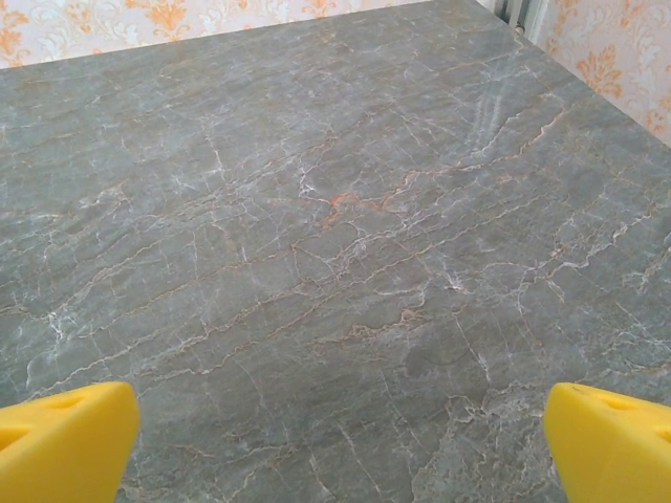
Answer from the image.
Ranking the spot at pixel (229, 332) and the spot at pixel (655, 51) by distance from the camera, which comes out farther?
spot at pixel (655, 51)
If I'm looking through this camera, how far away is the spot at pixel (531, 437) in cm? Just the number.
14.9
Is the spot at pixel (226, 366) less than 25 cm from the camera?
Yes.
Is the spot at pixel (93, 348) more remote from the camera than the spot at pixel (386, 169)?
No.
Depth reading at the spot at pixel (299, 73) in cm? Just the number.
33.3
